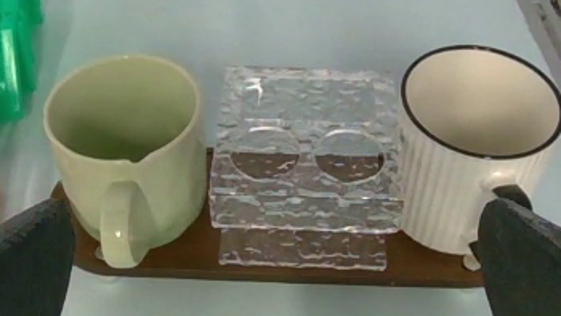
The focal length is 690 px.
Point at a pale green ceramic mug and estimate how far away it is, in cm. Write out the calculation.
Location: (125, 106)
Edge pixels: (106, 60), (163, 243)
Span in pixels = sqrt((163 - 106)**2 + (243 - 60)**2) = 192 px
Physical span ~ 11.3 cm
Depth = focal length * physical span / span in pixels = 690 * 11.3 / 192 = 40.6 cm
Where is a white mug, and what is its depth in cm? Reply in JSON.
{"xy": [483, 119], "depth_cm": 42.2}
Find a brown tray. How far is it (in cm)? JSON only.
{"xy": [186, 259], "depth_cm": 41.4}
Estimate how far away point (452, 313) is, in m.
0.419
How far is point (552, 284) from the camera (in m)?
0.111
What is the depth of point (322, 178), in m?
0.359
